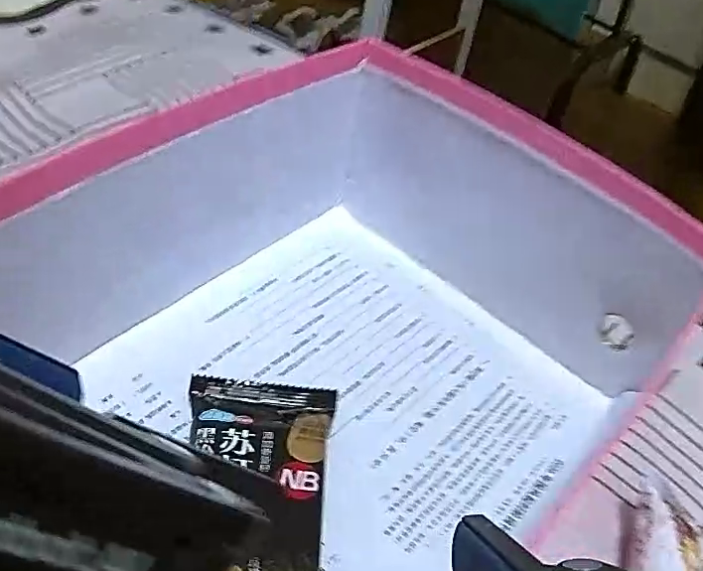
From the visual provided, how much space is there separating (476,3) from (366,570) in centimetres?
113.0

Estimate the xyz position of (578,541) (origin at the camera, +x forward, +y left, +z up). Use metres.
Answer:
(0.294, -0.099, -0.107)

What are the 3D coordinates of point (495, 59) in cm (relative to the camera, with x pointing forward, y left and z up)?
(139.6, -28.6, 44.7)

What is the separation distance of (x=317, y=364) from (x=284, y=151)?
10.5 centimetres

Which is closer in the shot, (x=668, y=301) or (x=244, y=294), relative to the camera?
(x=668, y=301)

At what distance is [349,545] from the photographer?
0.927 feet

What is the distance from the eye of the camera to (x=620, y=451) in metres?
0.334

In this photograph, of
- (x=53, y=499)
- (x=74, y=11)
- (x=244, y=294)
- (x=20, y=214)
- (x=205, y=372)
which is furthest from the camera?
(x=74, y=11)

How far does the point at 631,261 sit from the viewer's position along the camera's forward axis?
12.30 inches

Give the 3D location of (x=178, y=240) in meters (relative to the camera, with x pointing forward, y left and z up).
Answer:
(0.335, 0.079, 0.021)

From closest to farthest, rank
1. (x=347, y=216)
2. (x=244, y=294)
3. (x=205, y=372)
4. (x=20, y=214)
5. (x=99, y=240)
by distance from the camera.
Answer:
(x=20, y=214) → (x=99, y=240) → (x=205, y=372) → (x=244, y=294) → (x=347, y=216)

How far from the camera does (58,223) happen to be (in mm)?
271

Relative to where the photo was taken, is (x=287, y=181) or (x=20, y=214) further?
(x=287, y=181)

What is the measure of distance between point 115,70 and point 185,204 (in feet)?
0.788

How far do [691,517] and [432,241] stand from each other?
0.193 m

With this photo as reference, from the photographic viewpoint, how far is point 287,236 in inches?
15.93

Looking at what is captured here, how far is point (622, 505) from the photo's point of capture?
1.022 feet

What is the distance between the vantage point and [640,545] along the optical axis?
0.892ft

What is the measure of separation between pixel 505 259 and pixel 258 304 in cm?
12.5

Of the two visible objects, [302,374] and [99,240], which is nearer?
[99,240]

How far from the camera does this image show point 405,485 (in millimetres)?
308

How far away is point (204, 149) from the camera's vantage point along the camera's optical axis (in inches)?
12.39

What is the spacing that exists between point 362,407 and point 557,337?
107 millimetres
